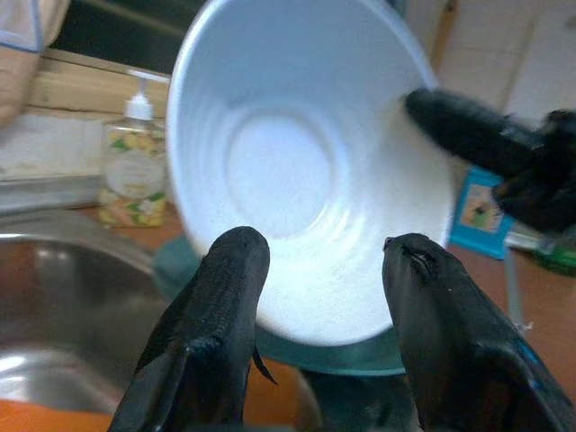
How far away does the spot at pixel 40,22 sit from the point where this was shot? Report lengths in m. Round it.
The spot at pixel 40,22 lies at roughly 0.37 m from the camera.

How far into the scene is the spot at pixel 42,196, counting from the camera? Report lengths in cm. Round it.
Relative to the camera, the spot at pixel 42,196 sits at a depth of 43 cm.

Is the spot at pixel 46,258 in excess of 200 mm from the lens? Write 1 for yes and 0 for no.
1

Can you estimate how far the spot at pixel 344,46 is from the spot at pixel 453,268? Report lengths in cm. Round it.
The Euclidean distance from the spot at pixel 453,268 to the spot at pixel 344,46 measures 17 cm.

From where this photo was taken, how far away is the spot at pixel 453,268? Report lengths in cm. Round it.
In this image, the depth of the spot at pixel 453,268 is roughly 8 cm.

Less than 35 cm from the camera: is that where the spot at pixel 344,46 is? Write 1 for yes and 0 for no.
1

